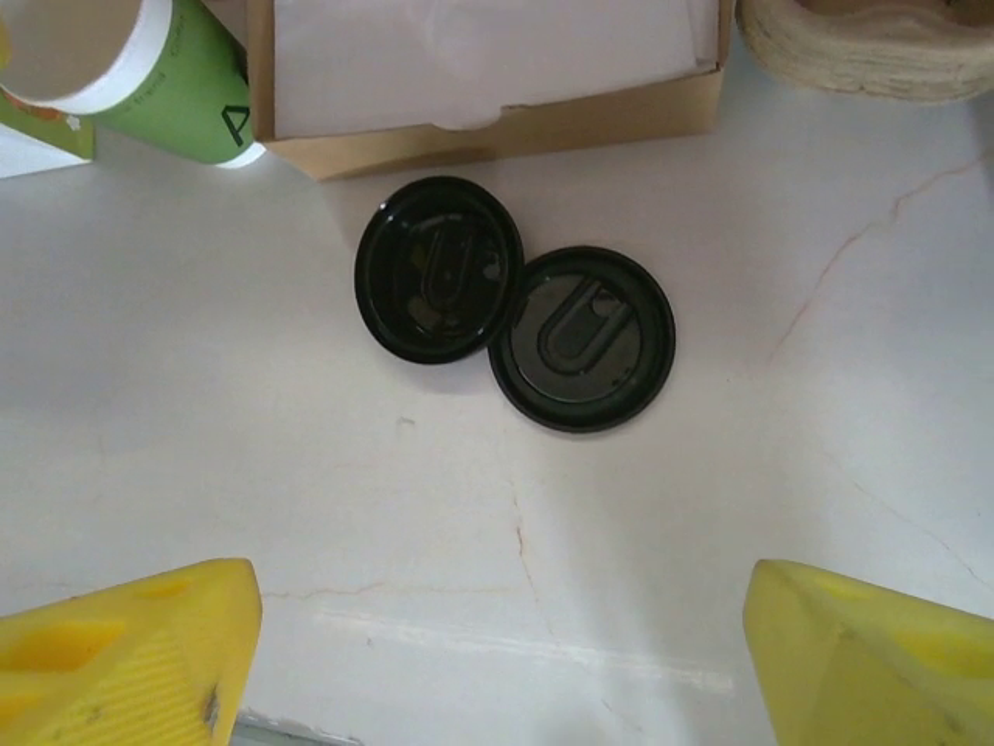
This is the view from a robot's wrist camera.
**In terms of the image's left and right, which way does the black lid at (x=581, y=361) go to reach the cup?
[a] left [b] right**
[a]

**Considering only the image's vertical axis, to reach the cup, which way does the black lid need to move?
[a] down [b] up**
[b]

